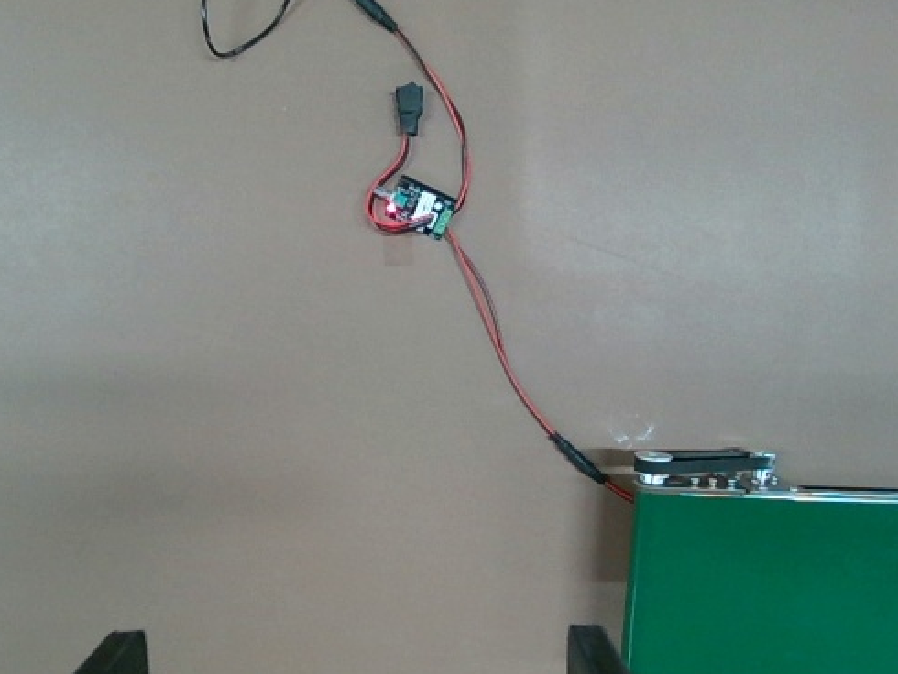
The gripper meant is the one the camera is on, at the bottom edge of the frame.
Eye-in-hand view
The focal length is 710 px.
Which way should you move, and how far in each direction, so you point directly at the small circuit board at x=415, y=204?
A: 16 mm to the right / 163 mm up B: 16 mm to the right / 163 mm down

A

Along the approach direction, how far must the gripper still advance to reach the small circuit board?
A: 232 mm B: 413 mm C: 131 mm

B

